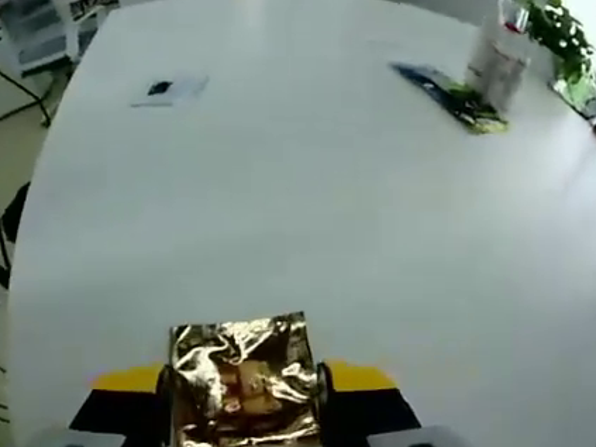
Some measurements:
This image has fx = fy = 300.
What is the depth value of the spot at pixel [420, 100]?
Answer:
11.6 inches.
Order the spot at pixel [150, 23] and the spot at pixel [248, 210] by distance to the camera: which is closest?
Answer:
The spot at pixel [248, 210].
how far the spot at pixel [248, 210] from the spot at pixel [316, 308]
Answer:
2.7 inches.
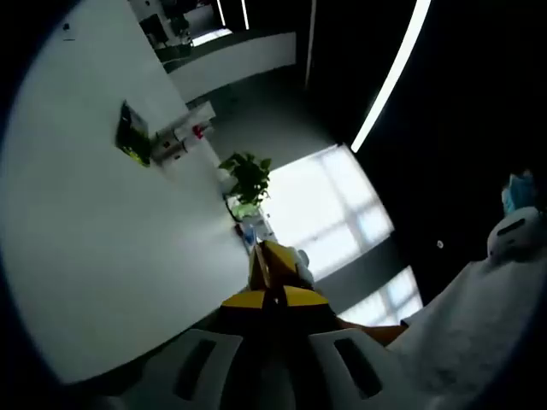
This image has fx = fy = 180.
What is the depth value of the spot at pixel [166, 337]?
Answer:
6.3 inches.
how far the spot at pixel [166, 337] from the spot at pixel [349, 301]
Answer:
106.3 inches.
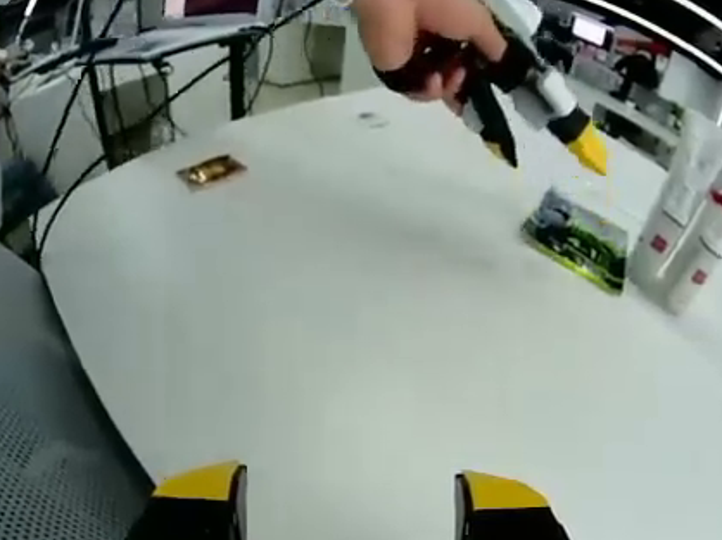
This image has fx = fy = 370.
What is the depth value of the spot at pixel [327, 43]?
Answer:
119.9 inches.
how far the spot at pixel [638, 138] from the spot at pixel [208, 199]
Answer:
107.0 inches.
